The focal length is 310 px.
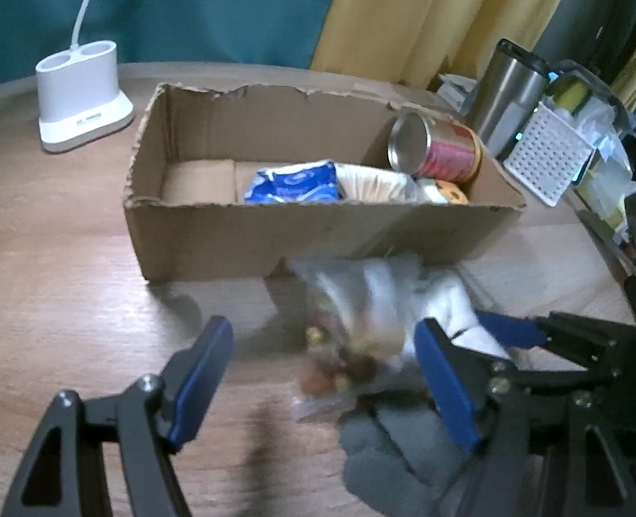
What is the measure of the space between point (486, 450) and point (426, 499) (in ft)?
0.33

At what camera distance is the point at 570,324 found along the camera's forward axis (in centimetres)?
13.8

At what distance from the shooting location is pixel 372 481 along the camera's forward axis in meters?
0.12

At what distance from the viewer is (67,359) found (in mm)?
120

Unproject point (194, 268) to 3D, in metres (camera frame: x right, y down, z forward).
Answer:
(-0.067, 0.006, 0.159)

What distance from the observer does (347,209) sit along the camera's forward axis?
142 mm

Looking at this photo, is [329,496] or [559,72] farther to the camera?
[559,72]

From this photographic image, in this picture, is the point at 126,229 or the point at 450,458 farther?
the point at 126,229

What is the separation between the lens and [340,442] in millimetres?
136

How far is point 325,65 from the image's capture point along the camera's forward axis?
43.5cm

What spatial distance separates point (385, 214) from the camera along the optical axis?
152 mm

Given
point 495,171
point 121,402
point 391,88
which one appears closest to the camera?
point 121,402

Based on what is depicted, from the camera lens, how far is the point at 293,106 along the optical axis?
21.5 cm

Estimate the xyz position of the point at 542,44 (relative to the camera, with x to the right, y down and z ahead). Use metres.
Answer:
(0.682, -0.635, 0.582)

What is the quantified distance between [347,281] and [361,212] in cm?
3.5

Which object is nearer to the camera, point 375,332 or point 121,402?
point 121,402

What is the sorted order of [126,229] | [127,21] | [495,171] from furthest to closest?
[127,21] > [495,171] > [126,229]

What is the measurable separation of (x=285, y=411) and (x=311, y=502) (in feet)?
0.16

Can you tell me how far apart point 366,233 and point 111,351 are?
153 millimetres

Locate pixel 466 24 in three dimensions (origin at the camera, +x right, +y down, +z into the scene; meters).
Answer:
(0.291, -0.453, 0.426)

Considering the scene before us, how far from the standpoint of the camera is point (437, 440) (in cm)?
12.8

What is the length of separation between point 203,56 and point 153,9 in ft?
0.38

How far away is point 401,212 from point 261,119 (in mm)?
133
